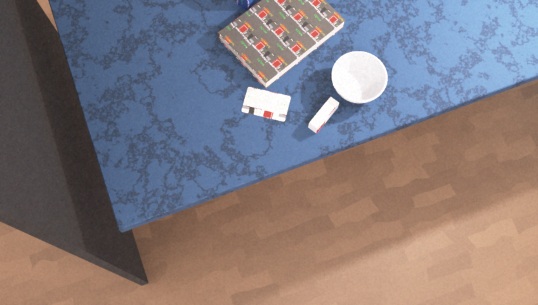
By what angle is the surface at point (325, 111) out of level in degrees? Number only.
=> 1
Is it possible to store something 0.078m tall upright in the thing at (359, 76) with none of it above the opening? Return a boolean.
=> false
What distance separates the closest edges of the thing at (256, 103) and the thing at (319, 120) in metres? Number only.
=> 0.047
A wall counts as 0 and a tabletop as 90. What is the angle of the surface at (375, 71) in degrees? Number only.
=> 27
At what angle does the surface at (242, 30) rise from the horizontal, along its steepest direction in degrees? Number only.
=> 0
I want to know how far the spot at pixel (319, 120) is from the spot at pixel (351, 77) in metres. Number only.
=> 0.124
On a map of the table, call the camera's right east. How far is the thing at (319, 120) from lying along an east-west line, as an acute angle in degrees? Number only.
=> 52
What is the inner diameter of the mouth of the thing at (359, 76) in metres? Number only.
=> 0.100
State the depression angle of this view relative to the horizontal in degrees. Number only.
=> 72
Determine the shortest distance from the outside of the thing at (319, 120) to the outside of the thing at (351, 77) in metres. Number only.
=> 0.012
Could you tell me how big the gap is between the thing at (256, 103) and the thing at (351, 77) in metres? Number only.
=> 0.087
